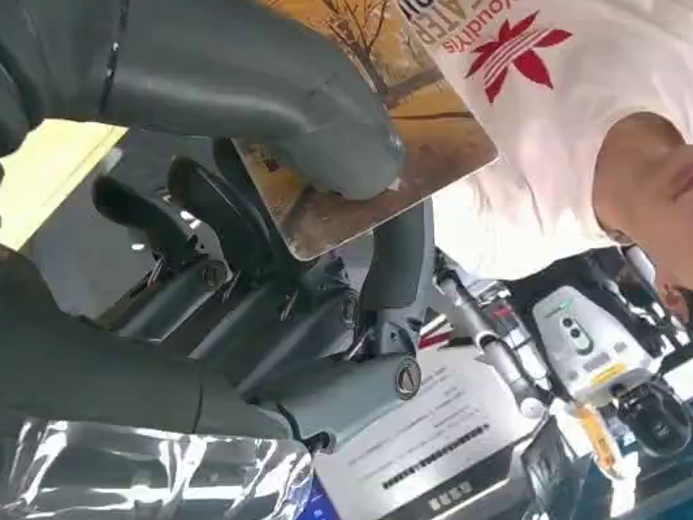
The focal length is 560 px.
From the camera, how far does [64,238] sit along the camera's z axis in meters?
1.52

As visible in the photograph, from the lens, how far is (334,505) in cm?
782.7

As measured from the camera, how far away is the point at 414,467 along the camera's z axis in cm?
737.2

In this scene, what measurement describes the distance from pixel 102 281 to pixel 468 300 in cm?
120.5

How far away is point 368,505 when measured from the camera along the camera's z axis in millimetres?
7630

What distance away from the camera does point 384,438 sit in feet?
24.66

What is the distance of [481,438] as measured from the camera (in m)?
7.04

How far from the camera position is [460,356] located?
23.279ft

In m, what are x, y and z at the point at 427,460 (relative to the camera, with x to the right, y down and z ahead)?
(1.056, 2.618, 7.302)

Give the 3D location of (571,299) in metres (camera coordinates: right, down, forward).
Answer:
(0.731, 0.129, 1.785)

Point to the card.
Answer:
(382, 78)

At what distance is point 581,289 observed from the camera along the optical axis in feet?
5.88
